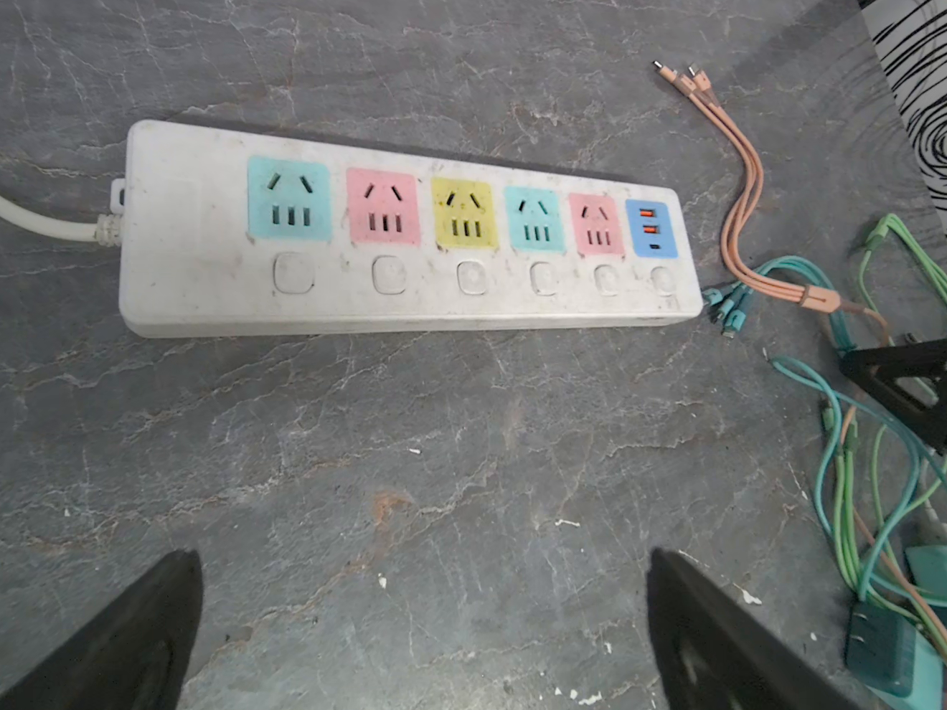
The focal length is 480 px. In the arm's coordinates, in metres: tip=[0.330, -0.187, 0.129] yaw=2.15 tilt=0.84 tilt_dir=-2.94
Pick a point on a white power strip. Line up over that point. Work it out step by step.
White power strip: pixel (278, 234)
Where the gripper would land: (306, 512)
Gap right in the picture ≈ -0.023 m
Gap up in the picture ≈ 0.104 m
Picture right, in the arm's axes = (cos(yaw), sin(yaw)) = (cos(2.15), sin(2.15)) = (-0.547, 0.837)
Picture up, in the arm's axes = (-sin(yaw), cos(yaw)) = (-0.837, -0.547)
Move = gap right × picture right + gap up × picture up = -0.023 × (-0.547, 0.837) + 0.104 × (-0.837, -0.547) = (-0.074, -0.076) m
New position = tip + move = (0.330, -0.187) + (-0.074, -0.076) = (0.256, -0.263) m
Length of the move = √((-0.074)² + (-0.076)²) = 0.106 m
Lined up to begin with (within 0.02 m)? 0.106 ≥ 0.02, so no
